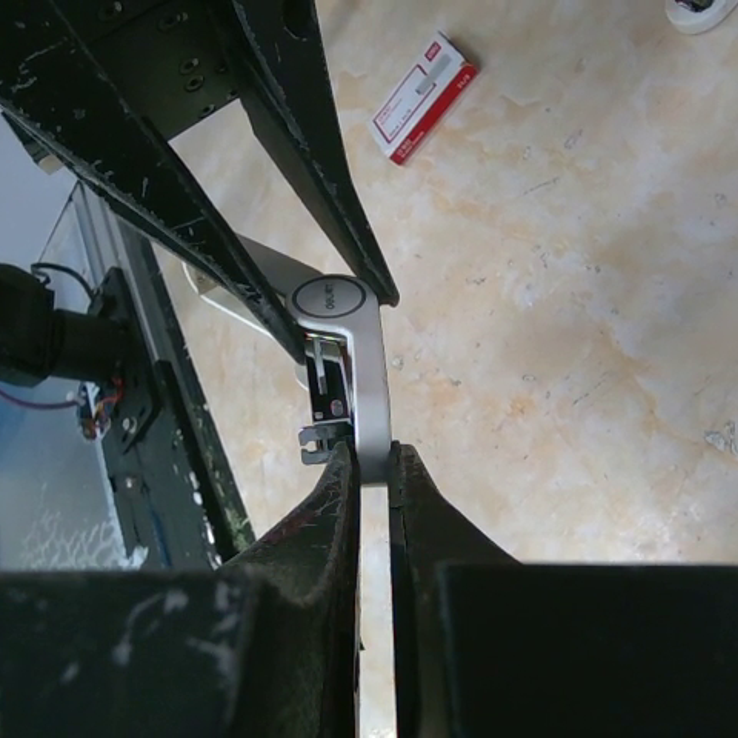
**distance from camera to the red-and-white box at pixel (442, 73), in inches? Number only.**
13.2

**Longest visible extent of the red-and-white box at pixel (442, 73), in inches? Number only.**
2.6

